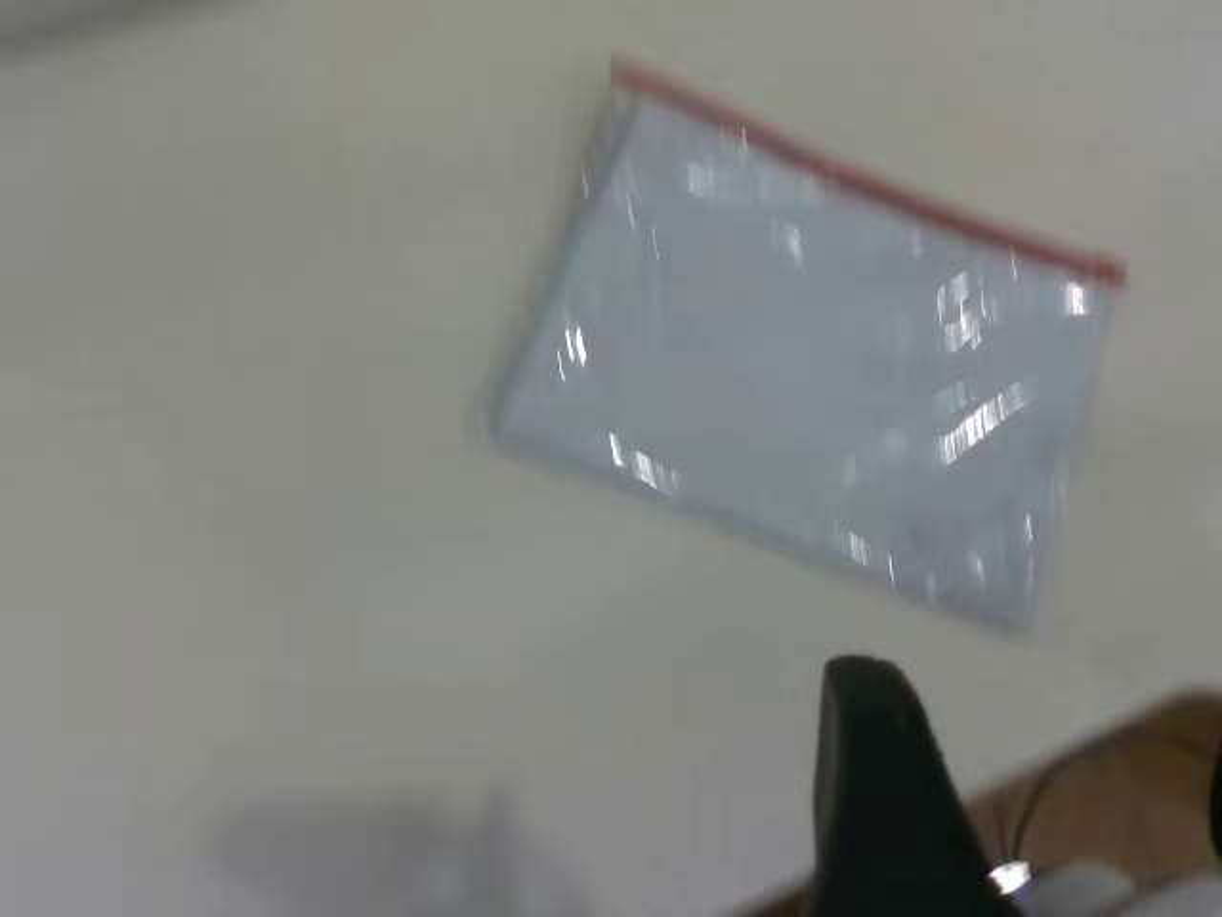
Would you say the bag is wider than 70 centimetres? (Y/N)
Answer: N.
